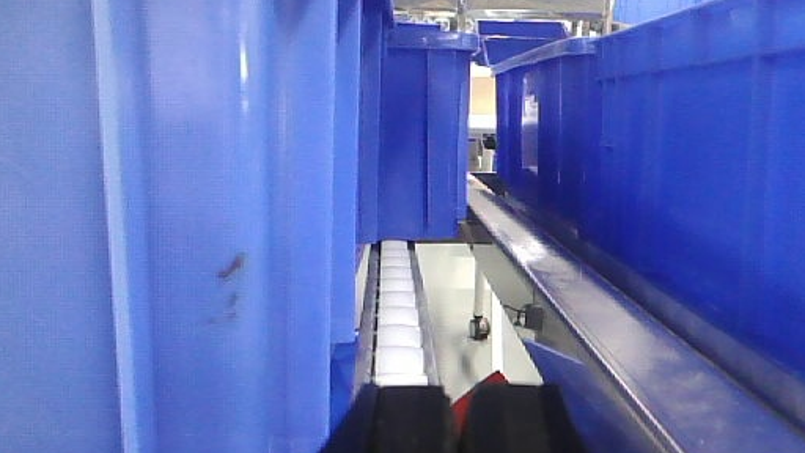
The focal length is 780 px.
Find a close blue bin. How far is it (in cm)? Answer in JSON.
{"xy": [415, 198], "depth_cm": 64.9}
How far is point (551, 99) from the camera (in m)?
0.717
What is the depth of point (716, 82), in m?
0.387
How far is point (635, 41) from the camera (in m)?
0.499
